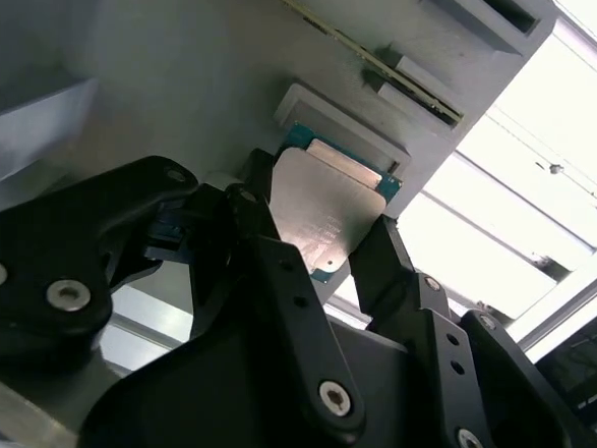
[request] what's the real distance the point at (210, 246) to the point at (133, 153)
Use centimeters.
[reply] 9.2
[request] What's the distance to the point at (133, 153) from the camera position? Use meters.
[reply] 0.176
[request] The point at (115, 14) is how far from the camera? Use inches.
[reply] 5.9
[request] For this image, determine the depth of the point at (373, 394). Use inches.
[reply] 2.9
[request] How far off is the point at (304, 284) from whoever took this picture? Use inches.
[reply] 3.3
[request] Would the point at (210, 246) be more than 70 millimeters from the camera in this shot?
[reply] yes
